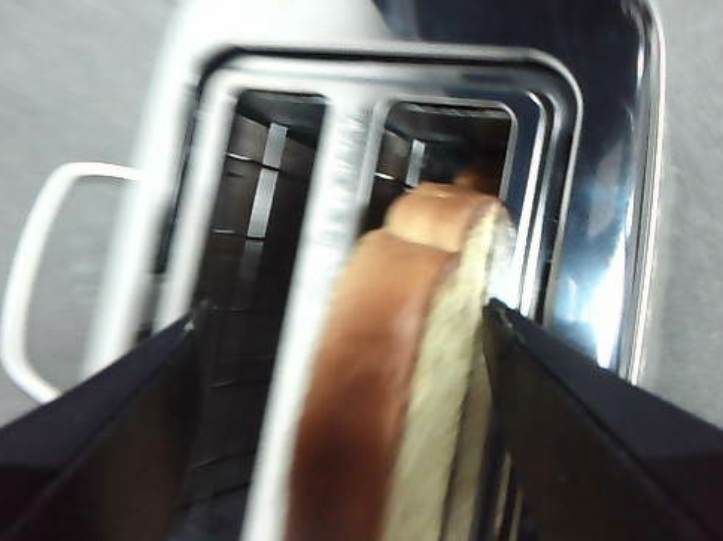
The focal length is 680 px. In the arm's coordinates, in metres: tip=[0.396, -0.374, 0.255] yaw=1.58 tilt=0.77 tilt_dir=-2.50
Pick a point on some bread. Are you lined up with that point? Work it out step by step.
Bread: at (368, 426)
Where the gripper would land, going straight down: (355, 349)
Error right in the picture ≈ 0.004 m
Error up in the picture ≈ -0.013 m
Picture right, in the arm's axes = (cos(yaw), sin(yaw)) = (cos(1.58), sin(1.58)) = (-0.009, 1.000)
Picture up, in the arm's axes = (-sin(yaw), cos(yaw)) = (-1.000, -0.009)
Move = error right × picture right + error up × picture up = 0.004 × (-0.009, 1.000) + (-0.013) × (-1.000, -0.009) = (0.013, 0.004) m
Goal = tip + move = (0.396, -0.374) + (0.013, 0.004) = (0.409, -0.370) m
Distance to move = √(0.013² + 0.004²) = 0.014 m
Lined up (within 0.02 m)? 0.014 < 0.02, so yes
